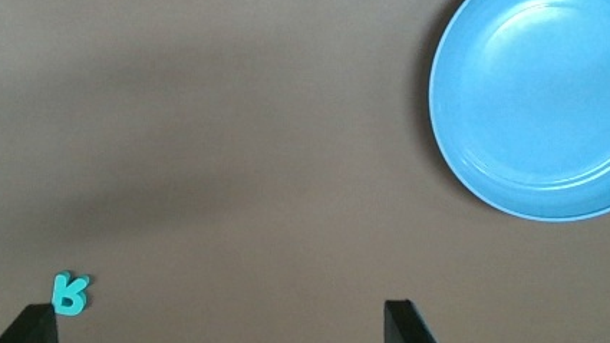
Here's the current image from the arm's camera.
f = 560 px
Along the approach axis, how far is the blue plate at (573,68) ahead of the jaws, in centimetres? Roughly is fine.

~25 cm

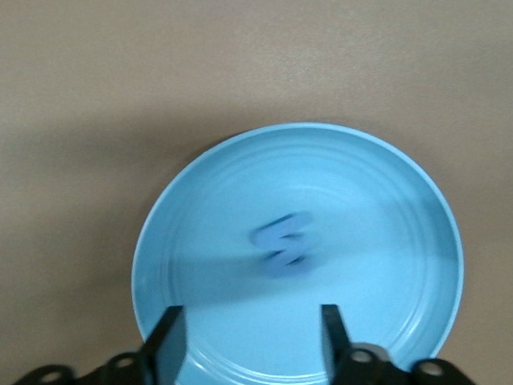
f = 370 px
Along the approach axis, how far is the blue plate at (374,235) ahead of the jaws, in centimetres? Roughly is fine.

~8 cm

